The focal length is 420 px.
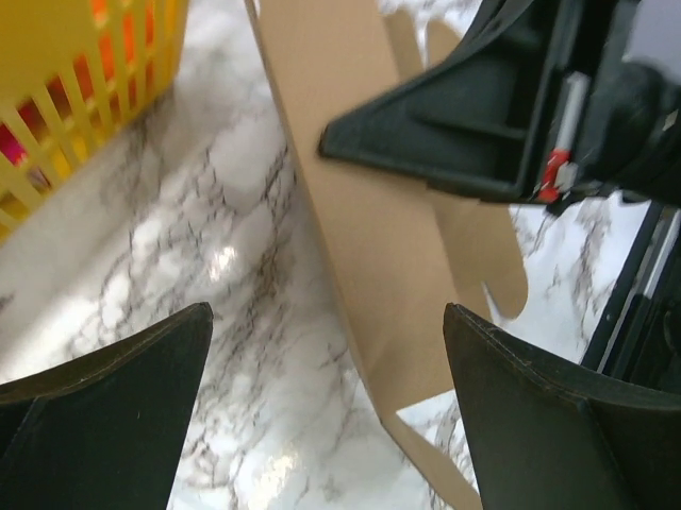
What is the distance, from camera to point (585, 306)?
38.3 cm

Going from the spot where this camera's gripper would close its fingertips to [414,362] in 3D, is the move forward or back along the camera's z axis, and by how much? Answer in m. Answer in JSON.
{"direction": "forward", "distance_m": 0.031}

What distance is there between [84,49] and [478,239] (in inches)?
11.56

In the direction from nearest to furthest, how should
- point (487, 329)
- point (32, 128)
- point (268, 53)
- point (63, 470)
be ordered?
point (63, 470)
point (487, 329)
point (268, 53)
point (32, 128)

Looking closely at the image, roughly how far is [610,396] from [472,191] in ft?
0.39

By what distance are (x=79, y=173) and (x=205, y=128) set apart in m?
0.09

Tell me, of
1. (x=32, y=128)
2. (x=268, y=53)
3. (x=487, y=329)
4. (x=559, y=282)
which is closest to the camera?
(x=487, y=329)

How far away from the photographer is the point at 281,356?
288 mm

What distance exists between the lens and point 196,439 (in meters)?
0.26

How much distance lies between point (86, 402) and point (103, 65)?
18.3cm

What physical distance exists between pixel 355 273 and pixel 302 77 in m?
0.08

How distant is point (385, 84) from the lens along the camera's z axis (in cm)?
16.7

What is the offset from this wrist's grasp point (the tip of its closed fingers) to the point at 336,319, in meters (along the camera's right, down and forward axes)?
(0.002, 0.024, 0.155)

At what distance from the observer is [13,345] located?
0.786 feet

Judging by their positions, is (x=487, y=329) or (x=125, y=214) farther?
(x=125, y=214)

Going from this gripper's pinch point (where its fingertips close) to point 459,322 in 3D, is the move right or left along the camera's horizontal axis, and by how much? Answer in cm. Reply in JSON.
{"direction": "right", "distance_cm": 4.3}

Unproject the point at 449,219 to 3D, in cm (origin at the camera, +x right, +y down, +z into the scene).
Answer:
(8.7, -3.3, 34.2)

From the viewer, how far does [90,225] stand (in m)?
0.26

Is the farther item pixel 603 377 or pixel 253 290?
pixel 253 290

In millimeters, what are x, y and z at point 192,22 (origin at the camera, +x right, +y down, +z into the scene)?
(-113, -177, 308)

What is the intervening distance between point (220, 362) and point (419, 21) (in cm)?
33.9

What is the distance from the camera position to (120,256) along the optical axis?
0.27m

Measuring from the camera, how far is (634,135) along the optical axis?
0.585ft

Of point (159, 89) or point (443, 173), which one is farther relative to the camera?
point (159, 89)

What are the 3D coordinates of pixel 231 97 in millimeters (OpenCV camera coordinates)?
(-83, -121, 308)

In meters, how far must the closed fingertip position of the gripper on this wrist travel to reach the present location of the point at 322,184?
0.05

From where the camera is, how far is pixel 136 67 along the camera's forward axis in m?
0.22
